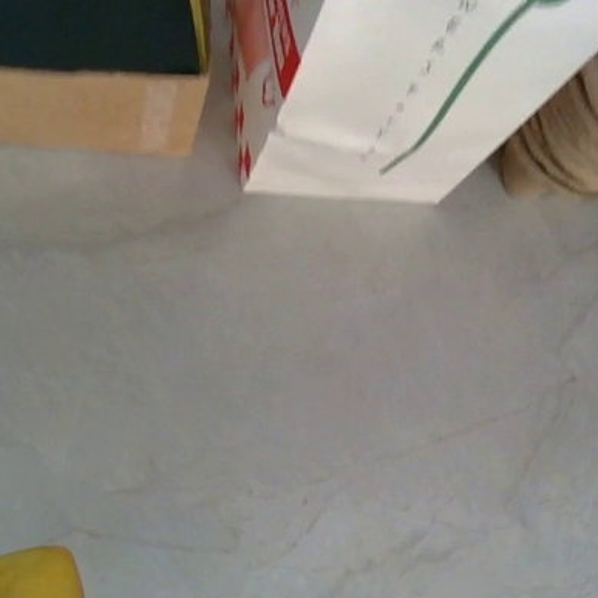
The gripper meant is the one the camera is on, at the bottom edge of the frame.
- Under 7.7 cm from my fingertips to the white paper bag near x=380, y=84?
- no
